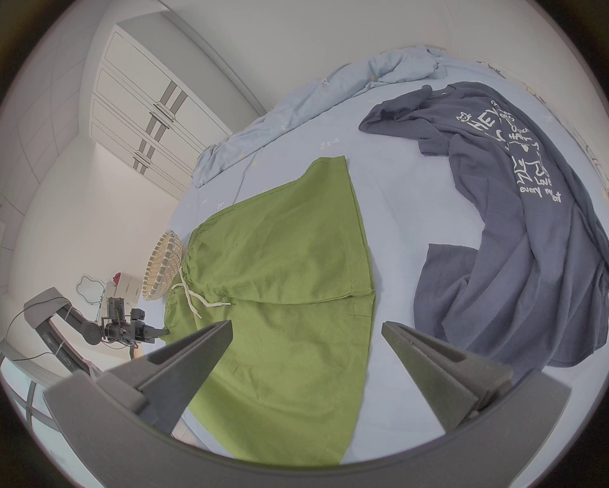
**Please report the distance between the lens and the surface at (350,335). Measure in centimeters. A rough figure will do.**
16 cm.

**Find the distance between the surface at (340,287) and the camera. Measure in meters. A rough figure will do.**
0.18 m.

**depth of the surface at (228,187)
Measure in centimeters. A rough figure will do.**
56 cm.

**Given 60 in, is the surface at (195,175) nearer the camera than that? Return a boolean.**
True

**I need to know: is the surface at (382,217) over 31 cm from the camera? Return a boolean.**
False

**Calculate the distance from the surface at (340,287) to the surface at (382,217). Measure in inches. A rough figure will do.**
4 in.

